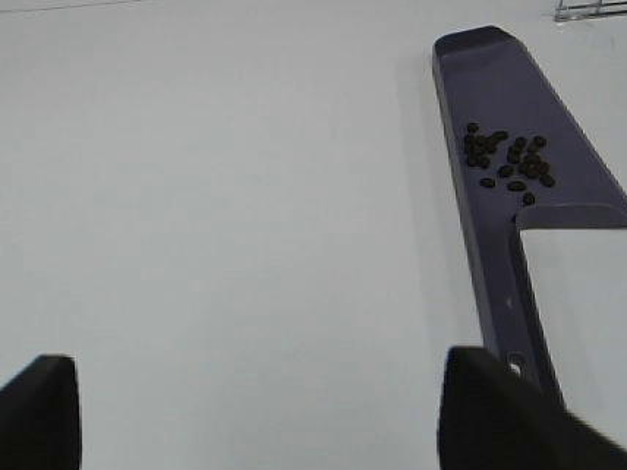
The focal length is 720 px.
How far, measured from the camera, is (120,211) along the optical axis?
1.573 feet

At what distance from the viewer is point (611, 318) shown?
0.427 m

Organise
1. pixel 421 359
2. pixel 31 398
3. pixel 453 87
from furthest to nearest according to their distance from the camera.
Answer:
pixel 453 87 > pixel 421 359 > pixel 31 398

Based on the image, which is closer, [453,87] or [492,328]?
[492,328]

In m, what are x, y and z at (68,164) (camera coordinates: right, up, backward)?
(-0.177, 0.051, -0.509)

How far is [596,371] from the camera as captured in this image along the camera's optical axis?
0.402 m

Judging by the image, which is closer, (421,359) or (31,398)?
(31,398)

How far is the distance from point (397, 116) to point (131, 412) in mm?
292

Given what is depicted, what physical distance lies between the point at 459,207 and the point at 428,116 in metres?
0.095

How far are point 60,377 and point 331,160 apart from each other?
0.417 meters

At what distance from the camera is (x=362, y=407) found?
38.3 cm

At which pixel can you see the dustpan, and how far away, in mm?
(522,186), 492 mm

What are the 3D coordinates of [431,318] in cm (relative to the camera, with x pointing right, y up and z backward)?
(6.7, -4.8, -42.4)

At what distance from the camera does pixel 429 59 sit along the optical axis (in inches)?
23.20

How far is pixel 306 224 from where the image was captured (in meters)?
0.474

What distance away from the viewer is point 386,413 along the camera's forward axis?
38.1cm

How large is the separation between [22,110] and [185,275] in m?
0.219

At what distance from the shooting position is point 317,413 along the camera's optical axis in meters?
0.381
